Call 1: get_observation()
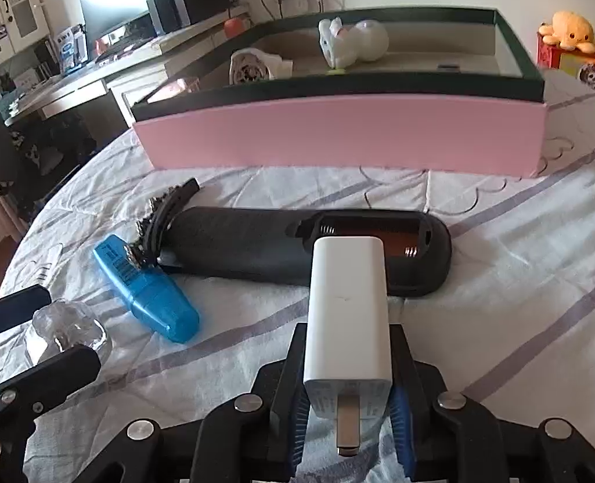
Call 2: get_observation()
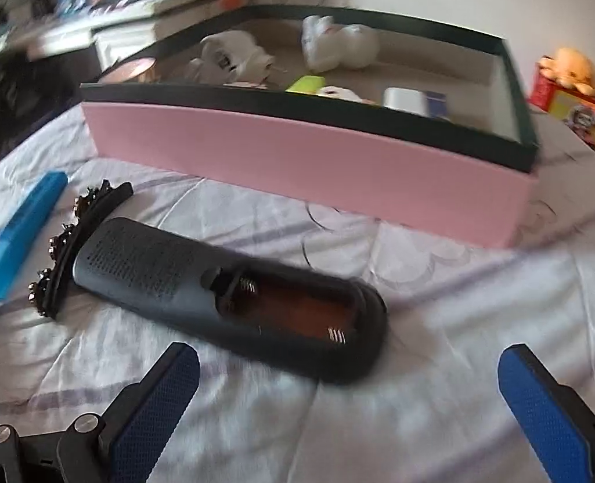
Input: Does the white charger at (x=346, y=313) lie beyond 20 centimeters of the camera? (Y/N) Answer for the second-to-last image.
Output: N.
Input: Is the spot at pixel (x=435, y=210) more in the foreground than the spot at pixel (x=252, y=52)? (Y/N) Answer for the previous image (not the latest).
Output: Y.
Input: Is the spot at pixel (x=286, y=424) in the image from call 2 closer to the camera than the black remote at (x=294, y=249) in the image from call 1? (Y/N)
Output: Y.
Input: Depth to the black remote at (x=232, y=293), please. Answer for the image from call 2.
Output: 13.4 centimeters.
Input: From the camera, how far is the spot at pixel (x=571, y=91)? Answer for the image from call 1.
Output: 22.5 centimeters.
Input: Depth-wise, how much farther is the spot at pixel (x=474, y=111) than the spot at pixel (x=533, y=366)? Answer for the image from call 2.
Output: 17.6 centimeters.
